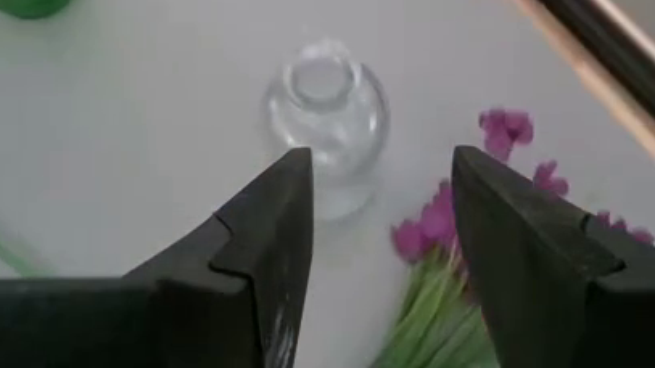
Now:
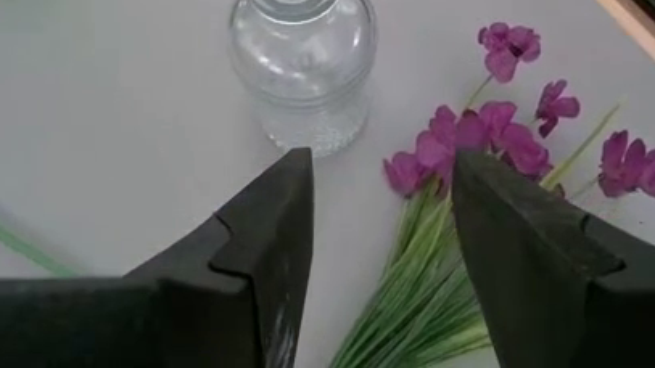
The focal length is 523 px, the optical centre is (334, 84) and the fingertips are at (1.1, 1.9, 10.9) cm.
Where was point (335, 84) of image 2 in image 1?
[351, 164]
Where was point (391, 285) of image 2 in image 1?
[395, 346]
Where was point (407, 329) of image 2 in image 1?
out of view
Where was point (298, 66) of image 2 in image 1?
[320, 148]
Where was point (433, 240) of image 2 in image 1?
[435, 303]
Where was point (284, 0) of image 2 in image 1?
[311, 94]
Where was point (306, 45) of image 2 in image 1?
[328, 132]
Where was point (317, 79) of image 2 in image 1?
[336, 160]
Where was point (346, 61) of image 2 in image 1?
[362, 144]
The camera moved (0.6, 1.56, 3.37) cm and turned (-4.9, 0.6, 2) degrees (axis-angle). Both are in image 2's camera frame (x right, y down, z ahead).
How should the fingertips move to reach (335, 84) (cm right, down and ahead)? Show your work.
In image 1: (351, 164)
Lens distortion: small
Corrected for the turn = (351, 164) rotated by (4.9, -0.6, -2) degrees = (347, 118)
Parallax in y = 118 - 84 = 34 px
Pixels from centre = 118 - 84 = 34 px
Depth = (focal length * move down - pixels from centre * move ahead) / parallax = (523 * 1.56 - 34 * 3.37) / 34 = (815.88 - 114.58) / 34 = 701.3 / 34 = 20.6 cm
Right of the camera = (x - centre x) * depth / focal length = (335 - 334) * 20.6 / 523 = 0.0 cm
Down from the camera = (y - centre y) * depth / focal length = (84 - 84) * 20.6 / 523 = 0.0 cm
From the fingertips = (right, down, depth) - fingertips = (0.0, 0.0, 20.6) - (1.1, 1.9, 10.9) = (-1.1, -1.9, 9.7) cm
Between the fingers? no
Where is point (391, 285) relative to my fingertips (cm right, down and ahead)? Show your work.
In image 1: (395, 346)
Lens distortion: small
Corrected for the turn = (395, 346) rotated by (4.9, -0.6, -2) degrees = (395, 290)
Parallax in y = 290 - 285 = 5 px, too small to triangulate
Depth by eye ~ 25.6 cm
Right of the camera = (x - centre x) * depth / focal length = (391 - 334) * 25.6 / 523 = 2.8 cm
Down from the camera = (y - centre y) * depth / focal length = (285 - 84) * 25.6 / 523 = 9.8 cm
From the fingertips = (right, down, depth) - fingertips = (2.8, 9.8, 25.6) - (1.1, 1.9, 10.9) = (1.7, 7.9, 14.7) cm
Between the fingers? no
